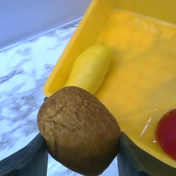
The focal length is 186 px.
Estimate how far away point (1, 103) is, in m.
0.439
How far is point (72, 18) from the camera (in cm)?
42.0
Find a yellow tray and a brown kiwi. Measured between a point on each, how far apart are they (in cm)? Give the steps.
Yellow tray: pixel (82, 40), depth ≈ 34.8 cm
Brown kiwi: pixel (78, 131), depth ≈ 11.2 cm
Offset across the image ≈ 14.7 cm
Depth offset = 34.8 − 11.2 = 23.6 cm
Total distance = √(offset across the image² + depth offset²) = √(14.7² + 23.6²) = 27.8 cm
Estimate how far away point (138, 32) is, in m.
0.360
